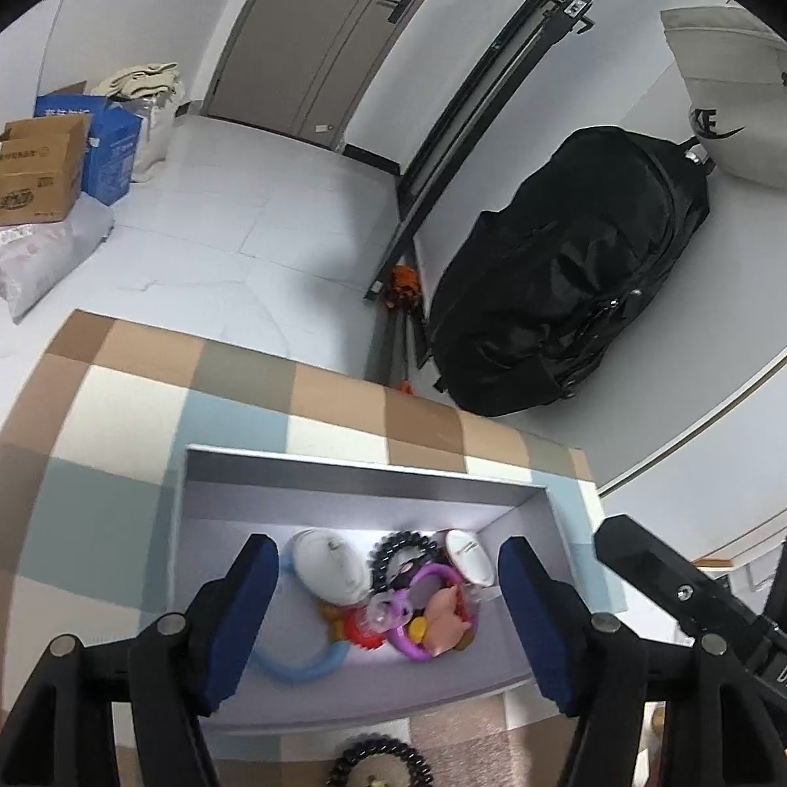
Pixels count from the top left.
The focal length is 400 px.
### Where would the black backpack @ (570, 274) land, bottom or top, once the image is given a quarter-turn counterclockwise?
Top.

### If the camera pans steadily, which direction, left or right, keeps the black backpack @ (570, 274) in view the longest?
Right.

